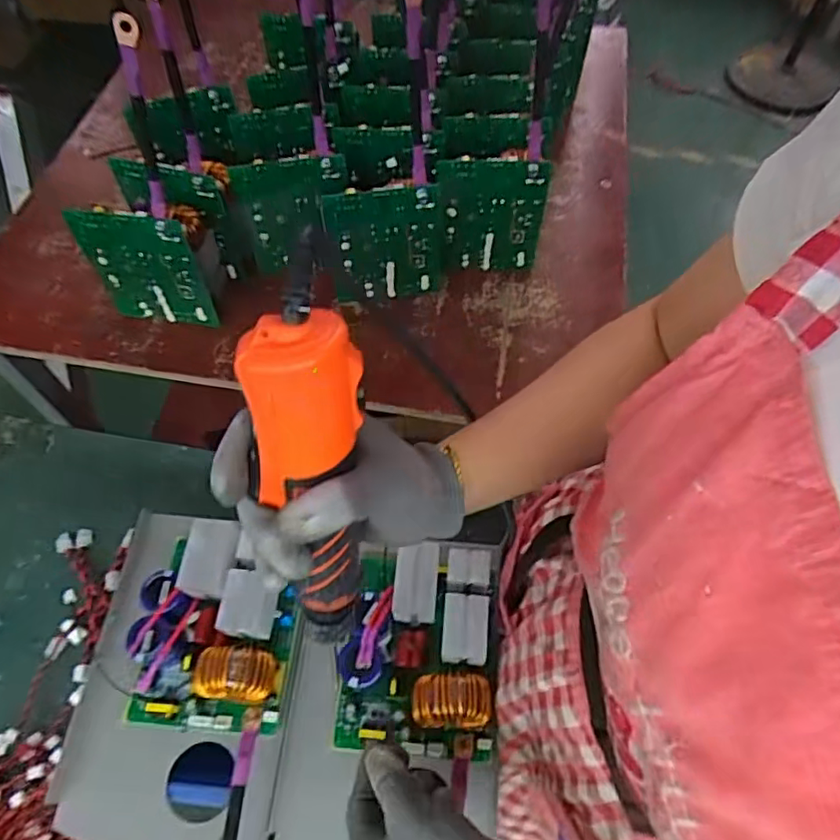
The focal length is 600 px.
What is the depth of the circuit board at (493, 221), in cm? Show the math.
Opposite edges: (437, 191), (548, 191)
Physical size ≈ 12.5 cm
Size in the image = 548 - 437 = 111 px
Depth = focal length · physical size / size in the image = 600 · 12.5 / 111 = 67.6 cm
